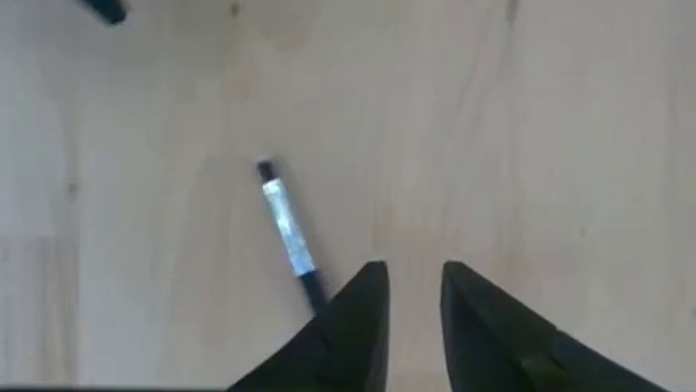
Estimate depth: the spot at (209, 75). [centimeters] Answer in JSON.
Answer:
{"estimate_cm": 16.8}
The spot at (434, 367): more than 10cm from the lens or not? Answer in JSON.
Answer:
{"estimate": true}
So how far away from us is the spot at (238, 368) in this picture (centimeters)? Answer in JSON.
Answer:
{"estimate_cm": 16.7}
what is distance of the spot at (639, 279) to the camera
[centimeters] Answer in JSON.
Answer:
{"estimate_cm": 16.3}
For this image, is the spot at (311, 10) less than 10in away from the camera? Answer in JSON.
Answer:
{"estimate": true}
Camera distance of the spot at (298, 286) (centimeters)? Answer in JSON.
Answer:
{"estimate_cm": 16.6}
